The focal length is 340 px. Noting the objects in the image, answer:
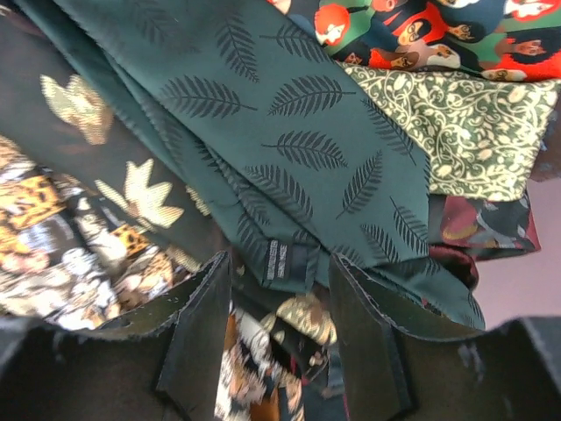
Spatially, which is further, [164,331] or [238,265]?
[238,265]

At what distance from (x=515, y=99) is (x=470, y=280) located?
0.111m

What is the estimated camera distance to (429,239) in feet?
0.678

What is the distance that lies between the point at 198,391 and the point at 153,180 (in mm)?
93

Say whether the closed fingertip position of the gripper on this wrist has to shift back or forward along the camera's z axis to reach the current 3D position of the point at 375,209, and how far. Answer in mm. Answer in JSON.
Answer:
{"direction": "forward", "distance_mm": 28}

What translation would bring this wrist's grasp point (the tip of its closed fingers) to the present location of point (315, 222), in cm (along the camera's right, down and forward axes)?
(1.7, -1.6, 1.5)

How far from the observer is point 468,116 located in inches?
6.67

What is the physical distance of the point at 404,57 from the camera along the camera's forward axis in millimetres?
177

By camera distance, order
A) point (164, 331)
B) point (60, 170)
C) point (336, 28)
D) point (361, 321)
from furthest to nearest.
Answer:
1. point (336, 28)
2. point (60, 170)
3. point (361, 321)
4. point (164, 331)

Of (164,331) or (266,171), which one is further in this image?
(266,171)

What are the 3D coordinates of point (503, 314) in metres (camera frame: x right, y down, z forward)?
(0.132, 0.060, 0.205)

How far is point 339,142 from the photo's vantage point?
6.63 inches

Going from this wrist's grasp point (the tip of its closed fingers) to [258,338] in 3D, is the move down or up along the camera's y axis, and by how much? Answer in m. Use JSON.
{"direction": "down", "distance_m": 0.041}

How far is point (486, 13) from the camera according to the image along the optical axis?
0.458 feet

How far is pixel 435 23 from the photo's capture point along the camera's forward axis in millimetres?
157

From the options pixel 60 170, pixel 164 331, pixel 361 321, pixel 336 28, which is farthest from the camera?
pixel 336 28

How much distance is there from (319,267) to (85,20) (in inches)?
5.48

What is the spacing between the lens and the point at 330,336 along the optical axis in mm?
168

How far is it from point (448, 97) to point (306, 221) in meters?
0.097

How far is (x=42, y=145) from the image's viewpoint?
0.133 meters

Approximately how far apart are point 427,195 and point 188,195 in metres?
0.127

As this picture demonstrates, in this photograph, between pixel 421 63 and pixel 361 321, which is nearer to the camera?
pixel 361 321

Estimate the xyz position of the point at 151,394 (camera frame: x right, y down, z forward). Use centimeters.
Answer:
(-2.4, 3.3, 6.2)

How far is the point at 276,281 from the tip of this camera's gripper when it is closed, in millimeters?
13

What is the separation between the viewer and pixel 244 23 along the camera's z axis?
0.154 meters

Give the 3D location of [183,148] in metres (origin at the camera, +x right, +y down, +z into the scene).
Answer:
(-0.044, -0.029, 0.149)

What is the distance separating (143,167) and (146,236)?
0.035 meters
